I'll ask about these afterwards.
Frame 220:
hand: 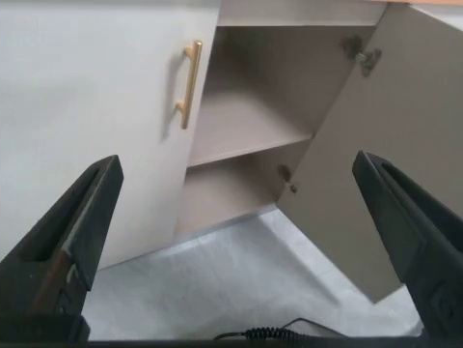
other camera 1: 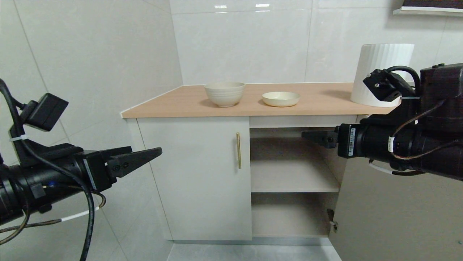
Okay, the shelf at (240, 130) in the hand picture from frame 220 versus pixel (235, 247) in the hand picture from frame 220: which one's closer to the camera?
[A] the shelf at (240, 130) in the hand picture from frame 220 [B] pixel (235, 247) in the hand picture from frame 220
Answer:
[A]
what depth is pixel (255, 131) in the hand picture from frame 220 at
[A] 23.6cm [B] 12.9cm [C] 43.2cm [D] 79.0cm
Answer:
[D]
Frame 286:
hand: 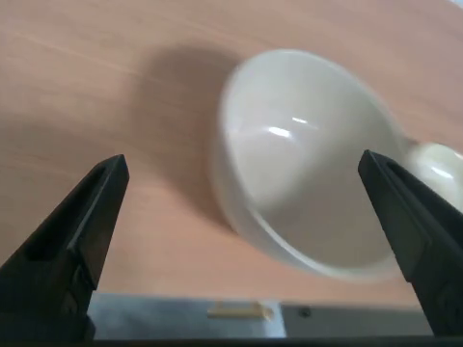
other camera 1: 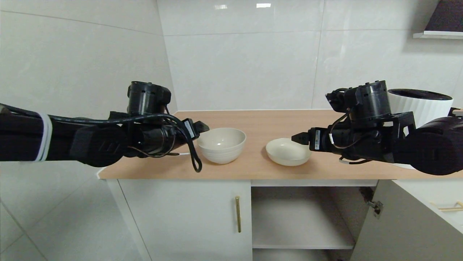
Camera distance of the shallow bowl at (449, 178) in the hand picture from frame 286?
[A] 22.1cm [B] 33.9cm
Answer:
[B]
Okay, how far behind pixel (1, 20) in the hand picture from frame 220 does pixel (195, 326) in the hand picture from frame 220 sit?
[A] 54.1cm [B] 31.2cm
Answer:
[A]
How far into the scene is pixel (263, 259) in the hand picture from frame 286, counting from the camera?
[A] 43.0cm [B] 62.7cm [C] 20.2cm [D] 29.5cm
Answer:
[C]
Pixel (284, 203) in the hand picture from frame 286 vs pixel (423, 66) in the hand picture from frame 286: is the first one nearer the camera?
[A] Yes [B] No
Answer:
[A]
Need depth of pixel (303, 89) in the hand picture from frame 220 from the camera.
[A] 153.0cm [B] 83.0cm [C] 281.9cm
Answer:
[B]
